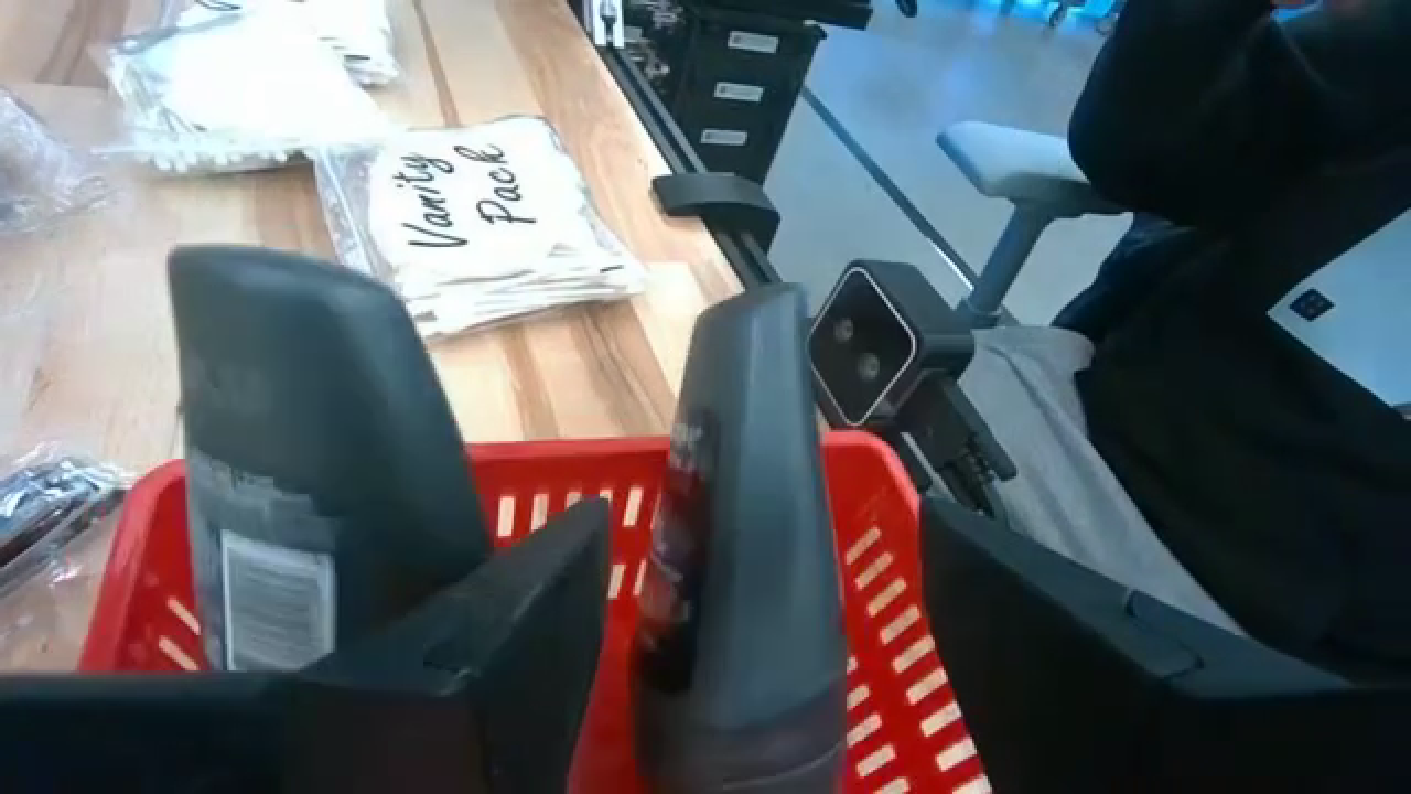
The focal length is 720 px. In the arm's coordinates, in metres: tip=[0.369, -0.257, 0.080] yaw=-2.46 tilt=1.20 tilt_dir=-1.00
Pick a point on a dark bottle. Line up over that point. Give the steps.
Dark bottle: pixel (746, 530)
Spot straight below the gripper: (776, 528)
Offset right in the image ~ -0.008 m
Offset up in the image ~ -0.009 m
Image right, in the arm's axes = (cos(yaw), sin(yaw)) = (cos(-2.46), sin(-2.46)) = (-0.777, -0.630)
Image up, in the arm's axes = (-sin(yaw), cos(yaw)) = (0.630, -0.777)
Move = offset right * image right + offset up * image up = -0.008 * (-0.777, -0.630) + (-0.009) * (0.630, -0.777) = (0.001, 0.012) m
New position = tip + move = (0.369, -0.257) + (0.001, 0.012) = (0.370, -0.245) m
Distance to move = sqrt(0.001**2 + 0.012**2) = 0.012 m
Lined up to begin with (within 0.02 m)? 0.012 < 0.02, so yes
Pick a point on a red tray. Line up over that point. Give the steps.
Red tray: pixel (869, 477)
Spot straight below the gripper: (776, 528)
Offset right in the image ~ 0.038 m
Offset up in the image ~ 0.048 m
Image right, in the arm's axes = (cos(yaw), sin(yaw)) = (cos(-2.46), sin(-2.46)) = (-0.777, -0.630)
Image up, in the arm's axes = (-sin(yaw), cos(yaw)) = (0.630, -0.777)
Move = offset right * image right + offset up * image up = 0.038 * (-0.777, -0.630) + 0.048 * (0.630, -0.777) = (0.001, -0.061) m
New position = tip + move = (0.369, -0.257) + (0.001, -0.061) = (0.370, -0.318) m
Distance to move = sqrt(0.001**2 + (-0.061)**2) = 0.061 m
Lined up to begin with (within 0.02 m)? 0.061 >= 0.02, so no
